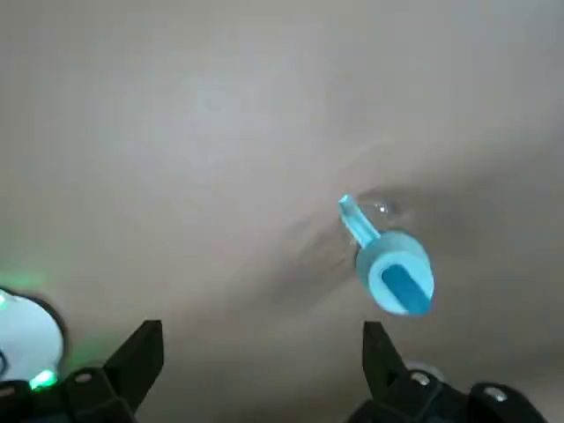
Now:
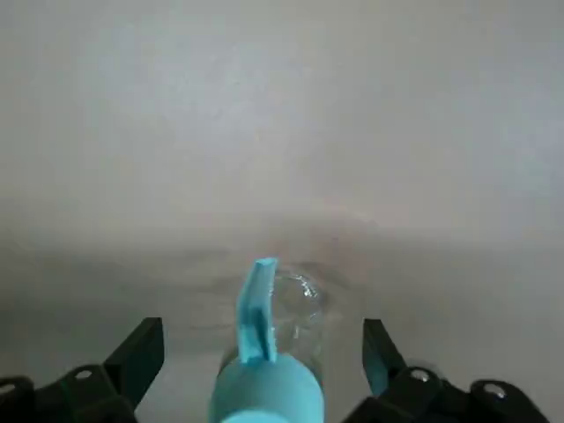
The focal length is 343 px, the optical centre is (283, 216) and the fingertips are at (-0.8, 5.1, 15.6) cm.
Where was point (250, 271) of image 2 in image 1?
[339, 207]
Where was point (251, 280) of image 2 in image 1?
[343, 210]
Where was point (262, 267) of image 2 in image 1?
[343, 203]
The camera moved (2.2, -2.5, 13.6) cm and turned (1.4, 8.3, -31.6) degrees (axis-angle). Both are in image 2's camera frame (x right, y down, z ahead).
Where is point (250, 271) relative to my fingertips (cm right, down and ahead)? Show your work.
Match in image 1: (339, 207)
Lens distortion: small
Without the rotation = (339, 207) rotated by (-1.4, -8.3, 31.6) degrees = (286, 232)
Shift in y = 232 − 271 = -39 px
Pixels from centre = 232 − 216 = 16 px
Depth = (focal length × move down − pixels from centre × move ahead) ÷ shift = (343 × (-2.5) − 16 × 13.6) ÷ (-39) = (-857.5 − 217.6) ÷ (-39) = -1075.1 ÷ (-39) = 27.6 cm
Right of the camera = (x − centre x) × depth ÷ focal length = (250 − 283) × 27.6 ÷ 343 = -2.7 cm
Down from the camera = (y − centre y) × depth ÷ focal length = (271 − 216) × 27.6 ÷ 343 = 4.4 cm
Offset = (right, down, depth) − fingertips = (-2.7, 4.4, 27.6) − (-0.8, 5.1, 15.6) = (-1.9, -0.7, 12.0) cm
Between the fingers? no
